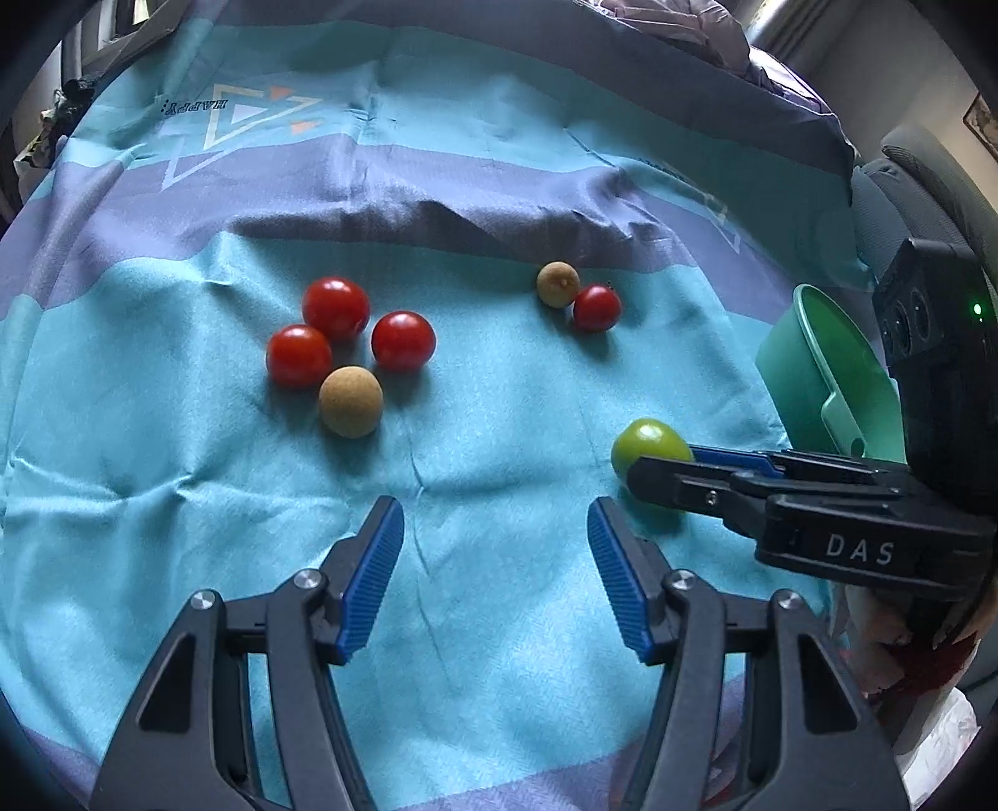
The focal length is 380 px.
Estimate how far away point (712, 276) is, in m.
0.311
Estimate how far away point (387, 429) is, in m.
0.152
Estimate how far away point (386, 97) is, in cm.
28.8
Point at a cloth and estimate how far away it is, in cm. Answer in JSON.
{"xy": [431, 150], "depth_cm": 26.3}
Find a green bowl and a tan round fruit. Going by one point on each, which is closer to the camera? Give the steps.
Green bowl: pixel (816, 347), depth ≈ 17.3 cm
Tan round fruit: pixel (351, 401), depth ≈ 13.5 cm
Depths: 13.5 < 17.3
Closer to the camera: tan round fruit
